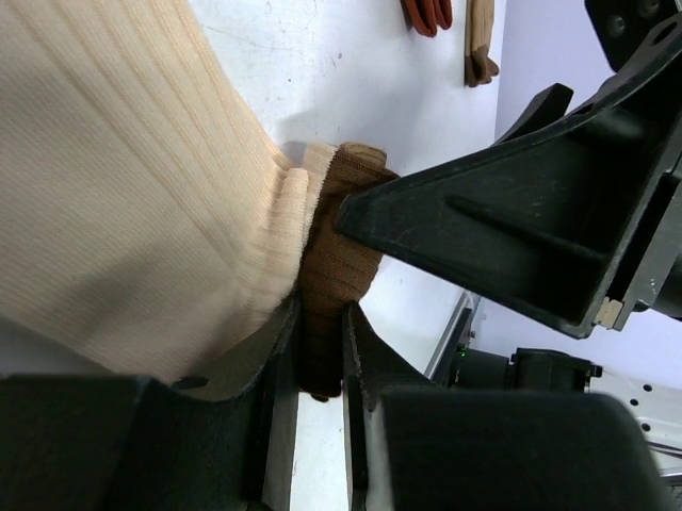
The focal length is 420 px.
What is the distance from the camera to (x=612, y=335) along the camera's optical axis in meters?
0.668

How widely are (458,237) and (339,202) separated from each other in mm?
42

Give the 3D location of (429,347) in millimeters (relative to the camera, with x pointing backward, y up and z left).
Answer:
(-415, -89, -90)

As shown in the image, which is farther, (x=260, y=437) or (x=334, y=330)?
(x=334, y=330)

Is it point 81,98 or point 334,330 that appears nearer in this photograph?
point 81,98

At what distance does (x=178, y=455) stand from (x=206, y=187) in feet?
0.286

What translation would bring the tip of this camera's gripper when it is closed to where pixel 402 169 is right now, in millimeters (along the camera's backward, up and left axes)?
(-114, 74, -46)

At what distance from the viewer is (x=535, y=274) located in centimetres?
13.1

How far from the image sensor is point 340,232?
5.23 inches

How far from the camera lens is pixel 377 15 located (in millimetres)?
201

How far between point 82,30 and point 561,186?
131 millimetres

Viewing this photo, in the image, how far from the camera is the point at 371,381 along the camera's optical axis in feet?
0.252

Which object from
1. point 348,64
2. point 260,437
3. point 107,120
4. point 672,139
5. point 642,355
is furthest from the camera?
point 642,355

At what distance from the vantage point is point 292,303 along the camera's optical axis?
134 mm

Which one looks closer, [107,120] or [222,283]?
[107,120]

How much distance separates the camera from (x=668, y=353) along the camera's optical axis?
2.073 feet

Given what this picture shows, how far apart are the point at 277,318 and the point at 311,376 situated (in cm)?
3.1

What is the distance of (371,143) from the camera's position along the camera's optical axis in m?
0.215

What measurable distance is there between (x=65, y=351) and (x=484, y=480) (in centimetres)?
9.1

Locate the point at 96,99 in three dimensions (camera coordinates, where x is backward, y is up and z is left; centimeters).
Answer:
(-8.6, 3.3, 5.1)

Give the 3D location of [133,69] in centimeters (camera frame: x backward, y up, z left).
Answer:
(-9.2, 4.2, 4.6)

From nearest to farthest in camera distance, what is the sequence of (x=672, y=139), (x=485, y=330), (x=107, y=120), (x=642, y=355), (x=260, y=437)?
1. (x=260, y=437)
2. (x=107, y=120)
3. (x=672, y=139)
4. (x=642, y=355)
5. (x=485, y=330)

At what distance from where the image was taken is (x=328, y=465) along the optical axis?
228mm

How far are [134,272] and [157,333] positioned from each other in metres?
0.018

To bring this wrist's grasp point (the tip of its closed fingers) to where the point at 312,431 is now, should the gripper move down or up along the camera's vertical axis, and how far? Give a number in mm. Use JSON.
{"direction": "down", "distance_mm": 68}

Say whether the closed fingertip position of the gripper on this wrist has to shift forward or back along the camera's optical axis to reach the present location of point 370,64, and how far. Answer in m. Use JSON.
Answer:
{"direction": "forward", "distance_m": 0.053}

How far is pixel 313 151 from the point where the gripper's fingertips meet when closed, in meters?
0.057
